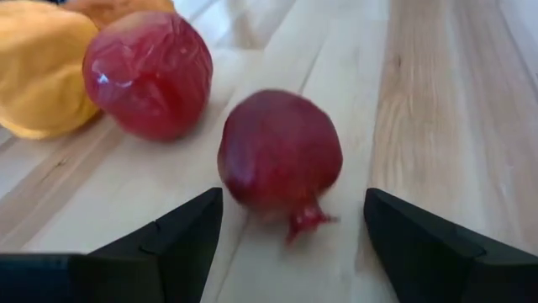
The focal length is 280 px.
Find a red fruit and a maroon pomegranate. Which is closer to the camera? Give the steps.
Red fruit: at (148, 71), depth: about 12.1 cm
Maroon pomegranate: at (280, 153), depth: about 8.8 cm
Comparison: 8.8 < 12.1
Closer to the camera: maroon pomegranate
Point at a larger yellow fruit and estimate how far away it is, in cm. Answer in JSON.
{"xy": [38, 62], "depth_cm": 13.9}
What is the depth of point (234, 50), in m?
0.218
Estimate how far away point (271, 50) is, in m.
0.209
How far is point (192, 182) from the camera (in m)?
0.136
